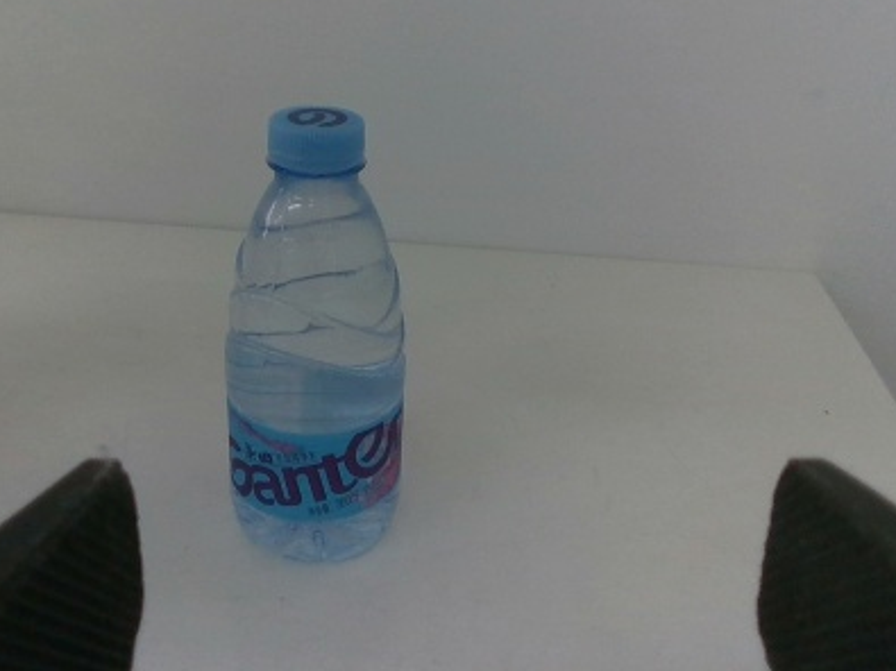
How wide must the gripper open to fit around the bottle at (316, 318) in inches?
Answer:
2.3 inches
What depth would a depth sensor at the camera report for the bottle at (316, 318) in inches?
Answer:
13.2 inches
